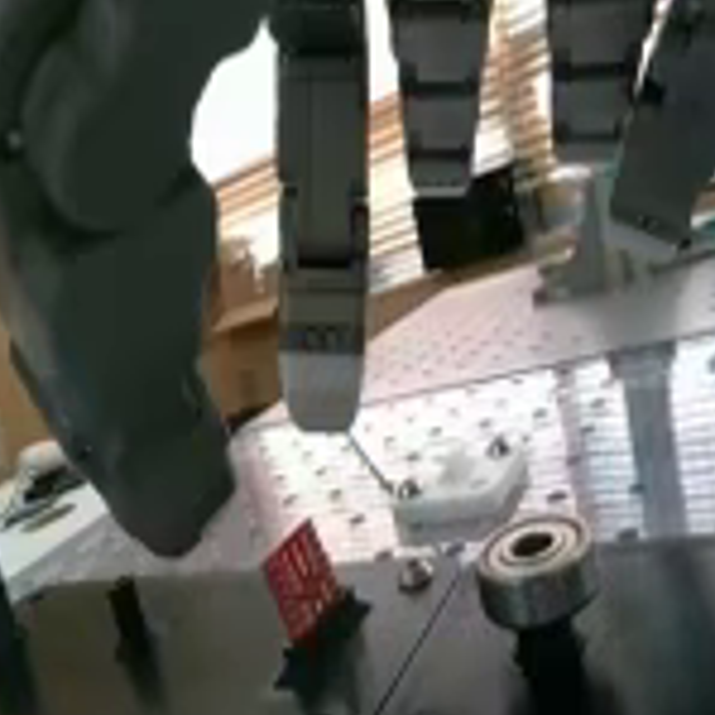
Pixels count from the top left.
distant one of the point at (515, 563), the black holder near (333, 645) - the black holder near (333, 645)
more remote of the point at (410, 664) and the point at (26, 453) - the point at (26, 453)
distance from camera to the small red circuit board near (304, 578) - 16 cm
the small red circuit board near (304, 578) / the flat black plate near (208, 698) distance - 3 cm
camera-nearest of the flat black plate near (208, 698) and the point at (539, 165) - the flat black plate near (208, 698)
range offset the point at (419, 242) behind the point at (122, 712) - 262 cm
